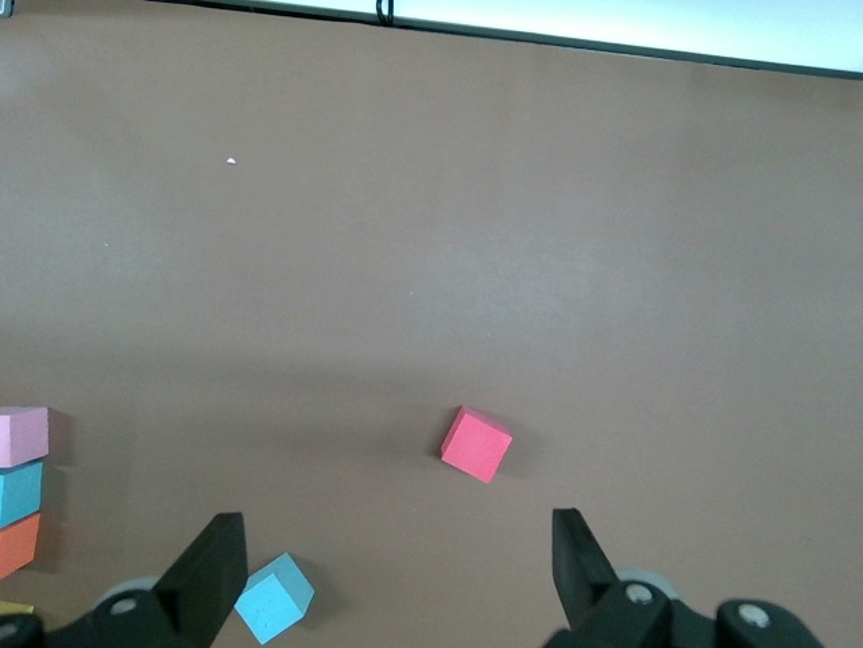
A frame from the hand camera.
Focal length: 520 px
To reach the cyan block at (274, 601) starting at the pale purple block at (22, 424), which would be the wrong way to move in the image, left or right?
[A] right [B] left
=> [B]
Using column numbers that increase to the right, is the column of the pink cube at (475, 446) the smaller number compared with the cyan block at (274, 601)?
[A] no [B] yes
=> [A]
Is the right half of the image free of the pale purple block at (22, 424)?
[A] yes [B] no
=> [A]
